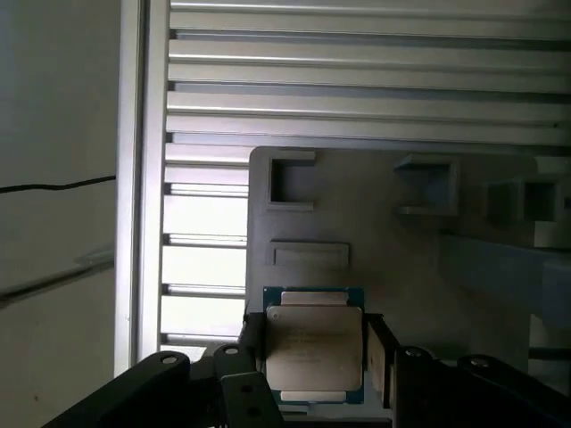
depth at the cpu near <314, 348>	15 centimetres
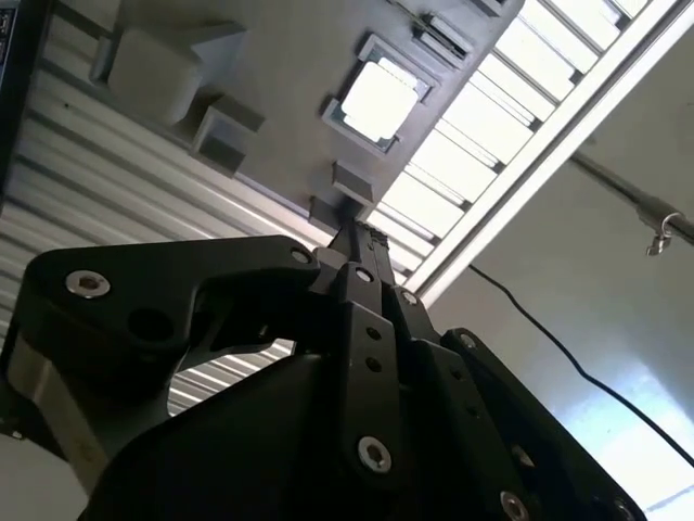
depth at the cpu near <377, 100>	29 centimetres
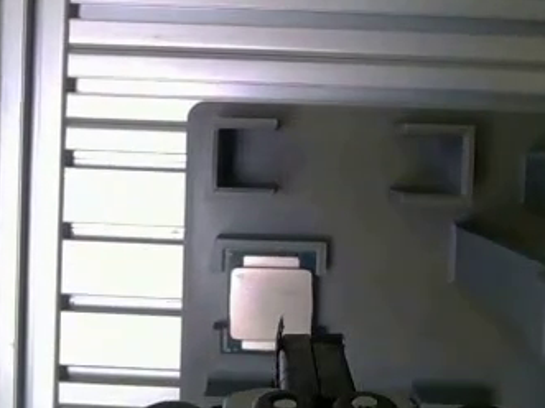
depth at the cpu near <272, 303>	34 centimetres
